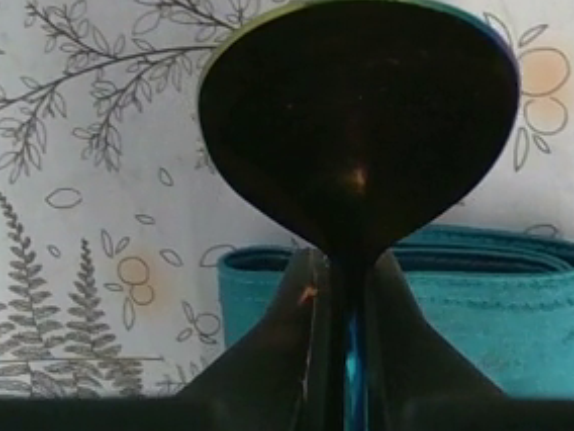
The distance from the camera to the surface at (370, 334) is 102 millimeters.
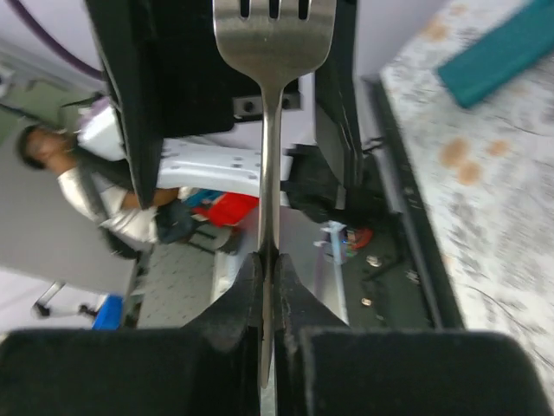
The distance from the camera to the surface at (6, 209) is 1987 millimeters.
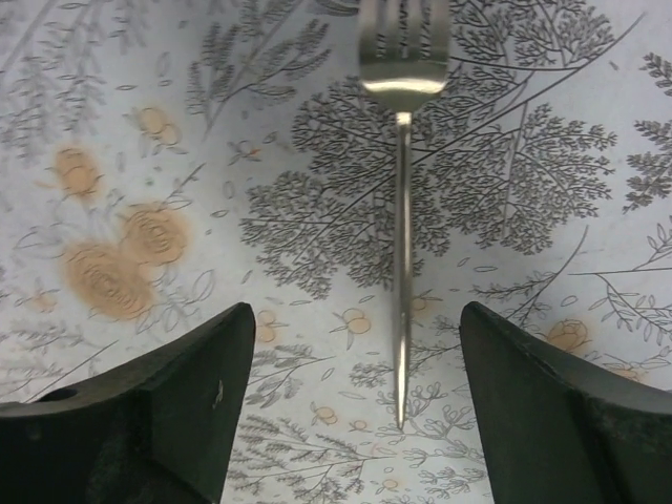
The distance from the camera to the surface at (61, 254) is 217 millimeters.
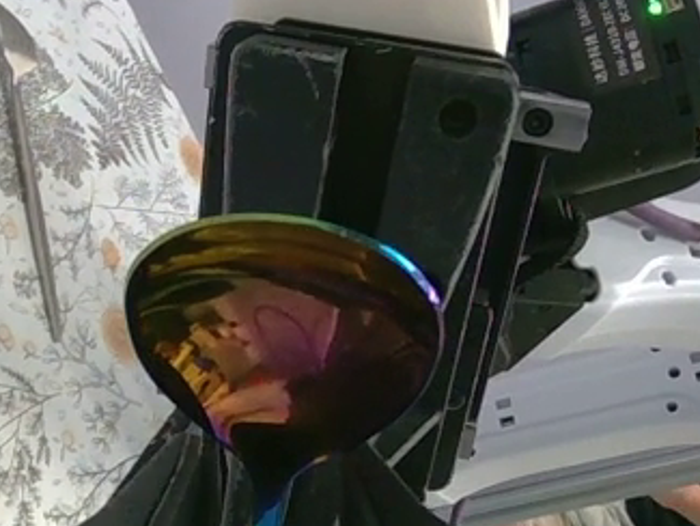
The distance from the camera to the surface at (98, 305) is 573 millimeters.
